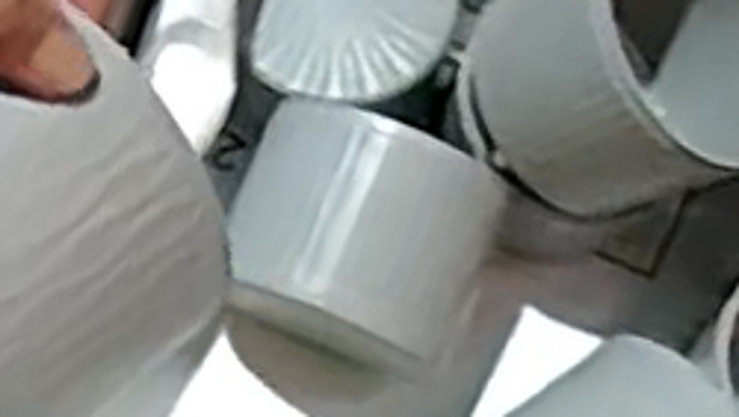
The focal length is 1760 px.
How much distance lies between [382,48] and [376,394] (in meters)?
0.149

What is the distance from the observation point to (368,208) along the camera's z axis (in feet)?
2.270

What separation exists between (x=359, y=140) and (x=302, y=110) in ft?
0.110

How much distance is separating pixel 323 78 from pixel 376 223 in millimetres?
89

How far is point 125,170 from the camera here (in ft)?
1.310

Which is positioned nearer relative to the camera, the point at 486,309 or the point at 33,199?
the point at 33,199

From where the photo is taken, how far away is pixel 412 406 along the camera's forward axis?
2.511ft

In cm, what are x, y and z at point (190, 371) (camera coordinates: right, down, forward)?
(-7.7, 7.0, 76.2)

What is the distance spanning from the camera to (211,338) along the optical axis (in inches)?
30.14

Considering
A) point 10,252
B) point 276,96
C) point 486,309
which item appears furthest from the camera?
point 486,309

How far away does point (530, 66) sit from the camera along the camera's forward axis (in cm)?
68.8

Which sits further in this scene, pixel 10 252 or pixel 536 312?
pixel 536 312

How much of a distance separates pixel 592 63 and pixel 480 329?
7.03 inches

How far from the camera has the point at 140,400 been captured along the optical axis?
0.762 meters

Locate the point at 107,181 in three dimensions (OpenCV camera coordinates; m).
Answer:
(-0.059, -0.006, 0.398)

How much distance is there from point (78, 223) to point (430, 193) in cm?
31.4

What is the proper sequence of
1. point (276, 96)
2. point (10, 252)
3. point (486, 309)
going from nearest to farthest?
point (10, 252), point (276, 96), point (486, 309)

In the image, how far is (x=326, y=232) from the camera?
68.9cm

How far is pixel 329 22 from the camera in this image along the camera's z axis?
0.753 m

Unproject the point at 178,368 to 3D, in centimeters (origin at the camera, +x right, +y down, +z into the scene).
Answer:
(-8.2, 6.9, 76.3)

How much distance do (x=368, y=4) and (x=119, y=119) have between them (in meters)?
0.367

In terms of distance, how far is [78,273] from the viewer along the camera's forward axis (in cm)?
39.8
